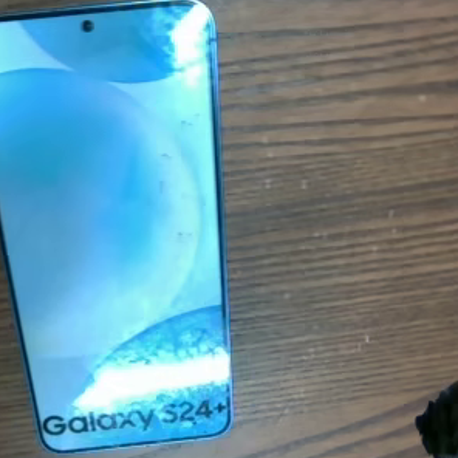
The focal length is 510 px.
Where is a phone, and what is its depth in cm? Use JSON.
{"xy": [96, 75], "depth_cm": 15.2}
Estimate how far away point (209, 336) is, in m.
0.183
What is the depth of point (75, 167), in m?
0.161
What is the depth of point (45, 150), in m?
0.159
